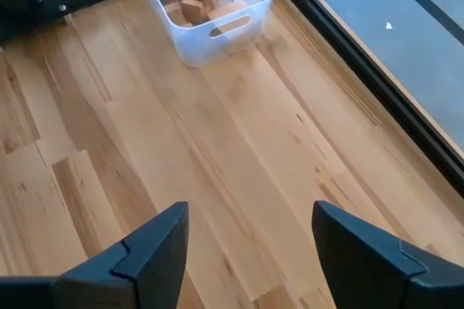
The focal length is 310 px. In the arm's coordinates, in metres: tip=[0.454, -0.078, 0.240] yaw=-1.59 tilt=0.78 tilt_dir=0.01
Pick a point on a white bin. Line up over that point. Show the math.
White bin: at (200, 48)
Going straight down, the gripper lands at: (238, 273)
Gap right in the picture ≈ -0.046 m
Gap up in the picture ≈ 0.267 m
Picture right, in the arm's axes = (cos(yaw), sin(yaw)) = (cos(-1.59), sin(-1.59)) = (-0.019, -1.000)
Picture up, in the arm's axes = (-sin(yaw), cos(yaw)) = (1.000, -0.019)
Move = gap right * picture right + gap up * picture up = -0.046 * (-0.019, -1.000) + 0.267 * (1.000, -0.019) = (0.268, 0.041) m
Goal = tip + move = (0.454, -0.078) + (0.268, 0.041) = (0.722, -0.037) m
Length of the move = sqrt(0.268^2 + 0.041^2) = 0.271 m
Already lined up (within 0.02 m)? 0.271 >= 0.02, so no
